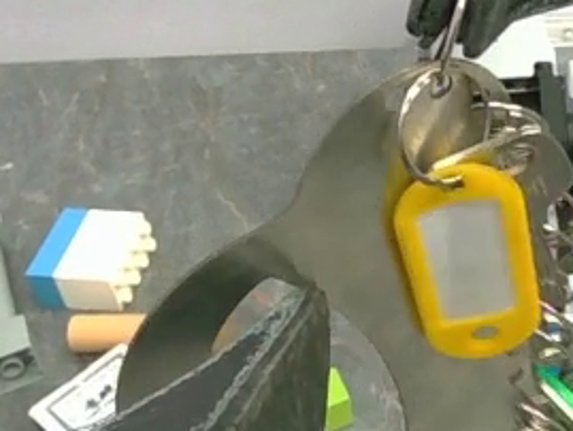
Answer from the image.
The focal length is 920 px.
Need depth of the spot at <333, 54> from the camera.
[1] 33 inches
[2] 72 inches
1

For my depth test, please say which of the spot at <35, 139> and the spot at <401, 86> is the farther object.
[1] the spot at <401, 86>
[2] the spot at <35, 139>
2

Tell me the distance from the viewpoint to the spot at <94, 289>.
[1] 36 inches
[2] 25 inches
2

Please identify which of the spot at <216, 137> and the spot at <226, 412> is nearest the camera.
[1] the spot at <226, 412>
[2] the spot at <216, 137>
1

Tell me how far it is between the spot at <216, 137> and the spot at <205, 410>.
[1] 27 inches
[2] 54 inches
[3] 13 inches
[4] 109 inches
1

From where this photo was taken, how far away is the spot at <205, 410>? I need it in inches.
4 inches

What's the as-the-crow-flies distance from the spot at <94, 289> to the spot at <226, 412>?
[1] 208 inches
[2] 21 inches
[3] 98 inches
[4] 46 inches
2

